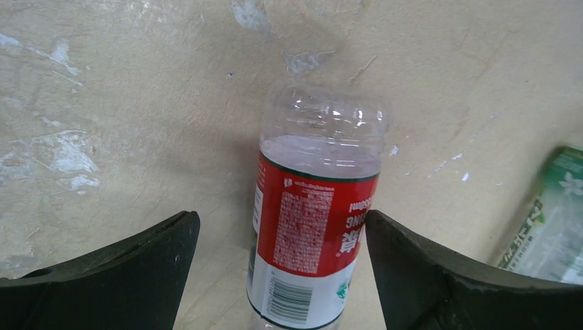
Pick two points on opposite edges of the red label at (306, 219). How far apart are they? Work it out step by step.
Physical size ≈ 5.0 cm
Edges: (261, 211), (361, 229)
Size in pixels = √((361 − 261)² + (229 − 211)²) = 102 px
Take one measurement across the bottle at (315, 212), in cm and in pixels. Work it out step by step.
Physical size ≈ 5.4 cm
Edges: (255, 201), (363, 221)
Size in pixels = √((363 − 255)² + (221 − 201)²) = 110 px
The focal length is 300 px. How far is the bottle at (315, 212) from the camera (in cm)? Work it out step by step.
Distance from the camera = focal length × physical size / size in pixels = 300 × 5.4 / 110 = 14.7 cm
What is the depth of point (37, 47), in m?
0.136
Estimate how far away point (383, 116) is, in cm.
19.2
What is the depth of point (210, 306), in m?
0.219
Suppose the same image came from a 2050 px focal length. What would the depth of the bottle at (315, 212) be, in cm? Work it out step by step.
Distance from the camera = focal length × physical size / size in pixels = 2050 × 5.4 / 110 = 100.6 cm
